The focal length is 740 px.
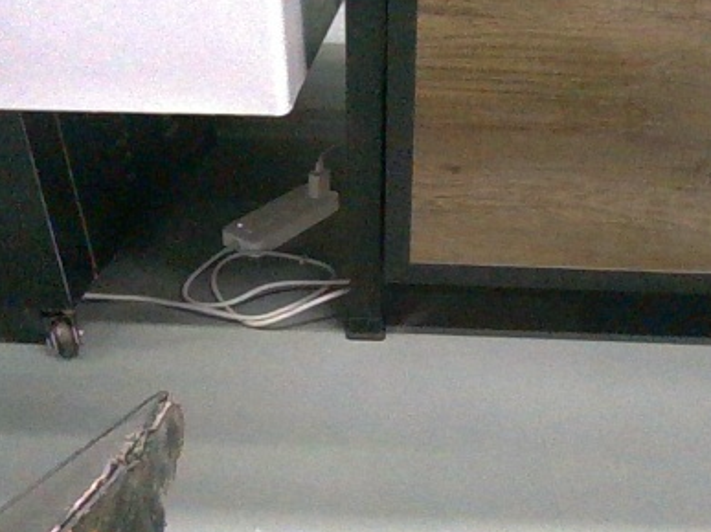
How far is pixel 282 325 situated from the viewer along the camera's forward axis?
39.07 inches

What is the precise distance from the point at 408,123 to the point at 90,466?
0.729 m

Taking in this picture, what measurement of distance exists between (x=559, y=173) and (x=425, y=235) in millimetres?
170

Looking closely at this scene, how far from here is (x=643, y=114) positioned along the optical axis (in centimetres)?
75.1

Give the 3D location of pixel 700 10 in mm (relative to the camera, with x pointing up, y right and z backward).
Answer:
(250, 336, -688)

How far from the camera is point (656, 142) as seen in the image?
2.510 ft

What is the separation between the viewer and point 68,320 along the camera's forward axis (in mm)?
939

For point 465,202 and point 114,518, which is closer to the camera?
point 114,518

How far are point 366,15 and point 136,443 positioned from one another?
69.8 cm

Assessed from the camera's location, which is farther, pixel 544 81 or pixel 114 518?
pixel 544 81

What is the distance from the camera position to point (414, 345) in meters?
0.949

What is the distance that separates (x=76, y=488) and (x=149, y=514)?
0.015 metres

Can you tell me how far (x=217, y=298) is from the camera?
102.4 centimetres

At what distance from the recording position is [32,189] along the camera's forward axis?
857mm

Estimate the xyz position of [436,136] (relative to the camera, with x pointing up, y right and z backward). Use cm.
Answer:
(14.1, 8.9, -79.2)

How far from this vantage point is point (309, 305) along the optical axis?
100.7 centimetres

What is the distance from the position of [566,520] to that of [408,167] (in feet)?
1.339

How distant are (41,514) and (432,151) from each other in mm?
752

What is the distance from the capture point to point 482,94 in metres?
0.761

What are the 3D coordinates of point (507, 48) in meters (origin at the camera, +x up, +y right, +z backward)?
(0.221, 0.155, -0.733)
